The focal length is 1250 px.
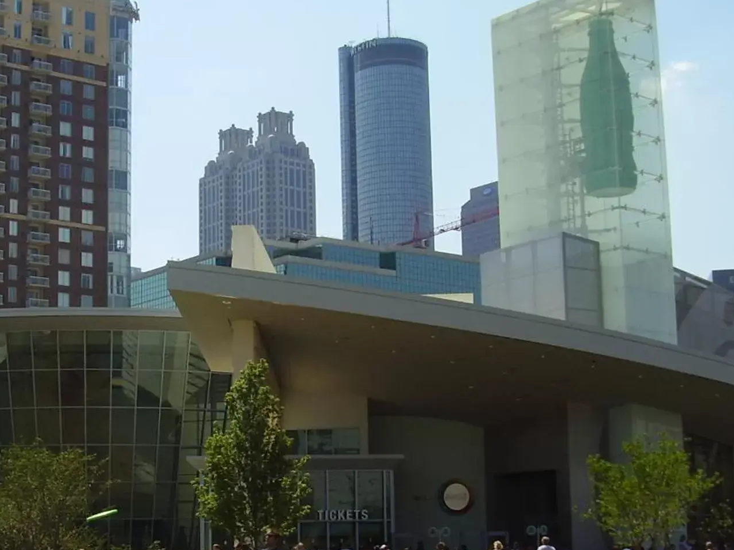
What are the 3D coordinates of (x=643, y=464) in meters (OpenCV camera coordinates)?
(7.39, 5.08, 33.58)

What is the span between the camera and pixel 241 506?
30.0m

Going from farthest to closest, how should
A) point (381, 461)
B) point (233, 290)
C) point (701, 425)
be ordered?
point (701, 425) → point (381, 461) → point (233, 290)

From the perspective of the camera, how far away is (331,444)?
48.8 meters

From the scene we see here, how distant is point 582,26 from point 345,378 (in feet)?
72.7

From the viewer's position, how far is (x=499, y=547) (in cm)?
3124

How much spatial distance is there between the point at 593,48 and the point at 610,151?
4951mm

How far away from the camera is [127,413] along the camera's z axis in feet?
181

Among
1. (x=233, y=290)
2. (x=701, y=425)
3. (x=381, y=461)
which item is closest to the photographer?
(x=233, y=290)

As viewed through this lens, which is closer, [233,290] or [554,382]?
[233,290]

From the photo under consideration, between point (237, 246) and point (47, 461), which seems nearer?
point (47, 461)

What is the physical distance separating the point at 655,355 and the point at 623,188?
58.7 ft

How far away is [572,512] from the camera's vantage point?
46247mm

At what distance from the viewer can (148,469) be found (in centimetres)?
5572

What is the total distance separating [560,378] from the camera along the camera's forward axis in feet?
143

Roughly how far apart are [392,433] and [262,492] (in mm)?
23347

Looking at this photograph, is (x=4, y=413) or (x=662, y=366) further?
(x=4, y=413)

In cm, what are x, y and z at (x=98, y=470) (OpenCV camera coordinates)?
(-1069, 780, 4893)

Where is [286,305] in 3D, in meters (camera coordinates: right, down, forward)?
(-2.32, 0.88, 35.80)

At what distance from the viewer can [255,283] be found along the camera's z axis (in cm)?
3486

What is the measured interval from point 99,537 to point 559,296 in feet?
72.7

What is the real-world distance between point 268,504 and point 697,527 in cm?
2716

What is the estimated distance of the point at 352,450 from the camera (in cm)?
4853
